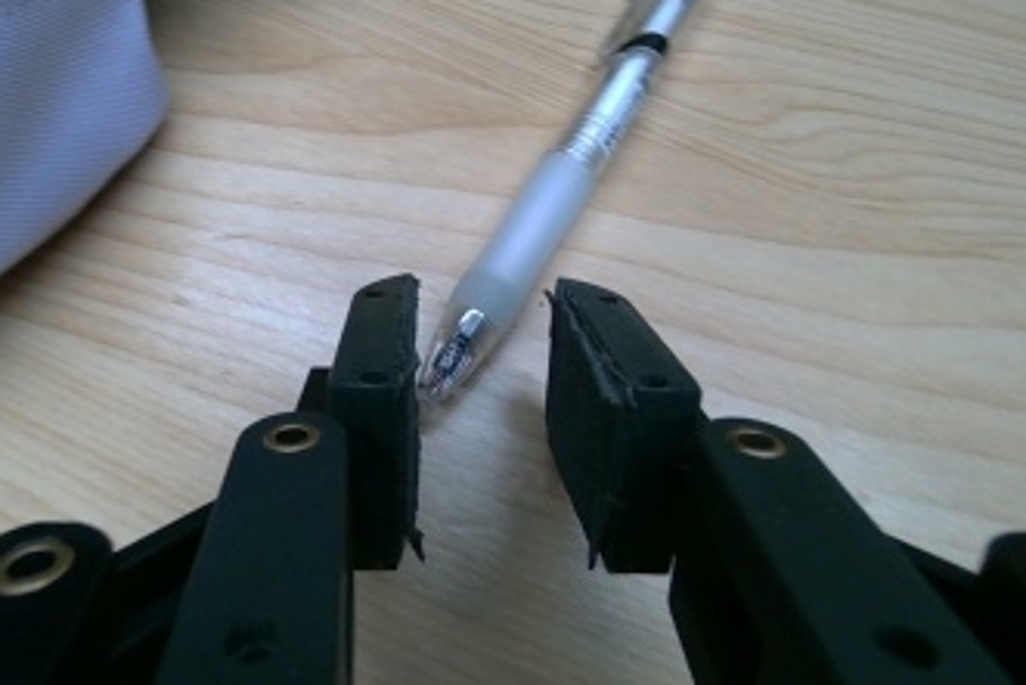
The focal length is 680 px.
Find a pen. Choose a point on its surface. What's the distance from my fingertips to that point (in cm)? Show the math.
Where the fingertips would meet: pixel (483, 352), depth ≈ 11.2 cm
Pen: pixel (491, 289), depth ≈ 11.8 cm
Ahead = object depth - fingertip depth = 11.8 - 11.2 = 0.6 cm
Right of the fingertips ≈ 0.2 cm
Down from the fingertips ≈ -1.0 cm
Straight-line distance = √(ahead² + right² + down²) = √(0.6² + 0.2² + (-1.0)²) = 1.2 cm
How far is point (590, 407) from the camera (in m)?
0.077
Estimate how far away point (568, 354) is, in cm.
8.7
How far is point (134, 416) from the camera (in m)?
0.109
